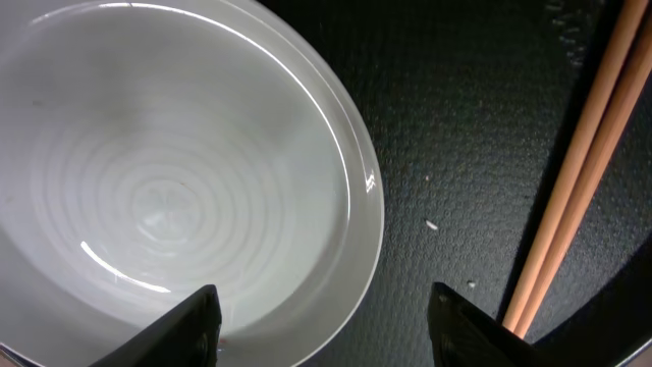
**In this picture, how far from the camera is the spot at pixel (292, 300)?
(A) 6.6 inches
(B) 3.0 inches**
A

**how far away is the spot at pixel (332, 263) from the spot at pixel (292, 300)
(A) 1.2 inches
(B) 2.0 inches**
A

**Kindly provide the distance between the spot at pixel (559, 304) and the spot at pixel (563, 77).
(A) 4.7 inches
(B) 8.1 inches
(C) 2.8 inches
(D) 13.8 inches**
A

